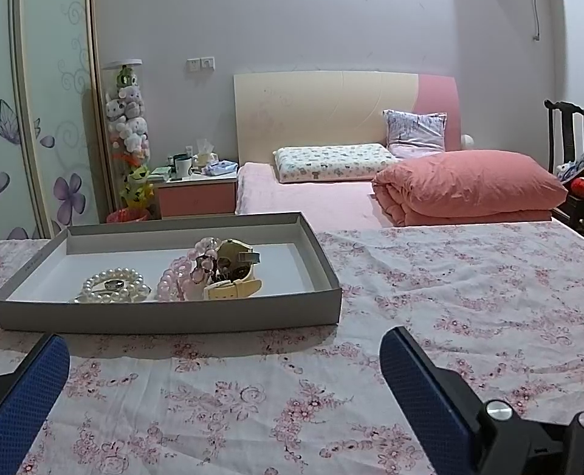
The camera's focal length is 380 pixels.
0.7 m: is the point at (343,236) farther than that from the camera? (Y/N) N.
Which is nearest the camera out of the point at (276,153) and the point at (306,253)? point at (306,253)
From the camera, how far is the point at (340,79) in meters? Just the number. 2.12
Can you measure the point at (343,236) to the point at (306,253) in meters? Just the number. 0.09
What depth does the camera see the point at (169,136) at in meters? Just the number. 2.18
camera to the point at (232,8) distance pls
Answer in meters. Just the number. 1.95
